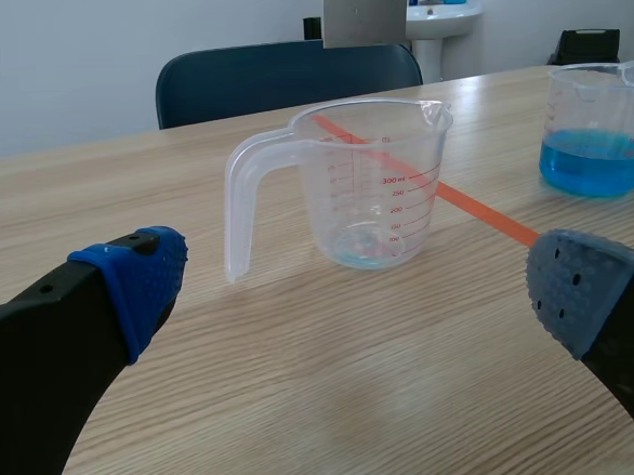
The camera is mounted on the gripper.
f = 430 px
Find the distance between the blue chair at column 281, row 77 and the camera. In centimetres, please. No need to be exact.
Its depth is about 70cm.
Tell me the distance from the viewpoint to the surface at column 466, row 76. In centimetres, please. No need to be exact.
It's 236cm away.
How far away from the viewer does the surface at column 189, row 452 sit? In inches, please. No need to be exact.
That's 7in.
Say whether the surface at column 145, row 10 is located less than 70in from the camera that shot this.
yep
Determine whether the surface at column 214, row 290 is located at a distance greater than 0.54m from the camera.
nope
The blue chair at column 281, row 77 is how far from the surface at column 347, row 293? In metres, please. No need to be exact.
The distance is about 0.54m.
